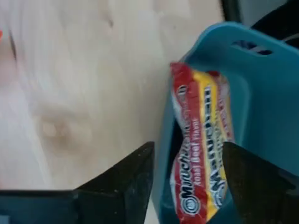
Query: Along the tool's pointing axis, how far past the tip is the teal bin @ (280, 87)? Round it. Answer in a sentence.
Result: Measured along the approach axis, the fingertips are short of the teal bin @ (280, 87) by 14 cm.
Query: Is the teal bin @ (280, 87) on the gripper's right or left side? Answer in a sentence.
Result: Compared with the jaws, the teal bin @ (280, 87) is off to the right.
